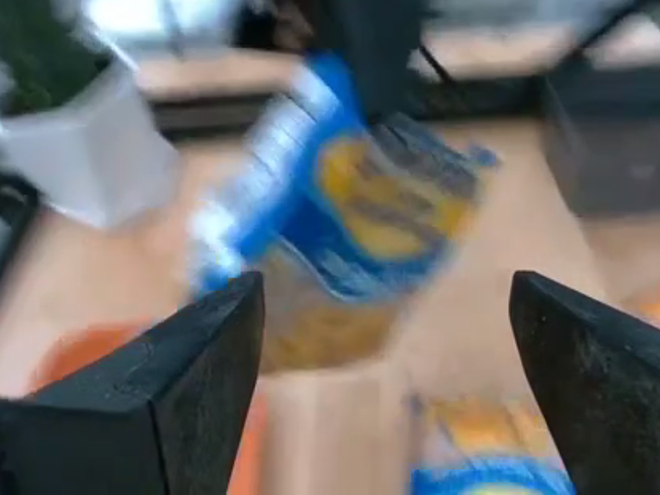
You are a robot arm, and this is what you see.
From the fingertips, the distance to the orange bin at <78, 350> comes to 311mm.
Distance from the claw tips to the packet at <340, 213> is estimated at 48mm.
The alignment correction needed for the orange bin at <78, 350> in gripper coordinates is 191mm to the left and 149mm down.
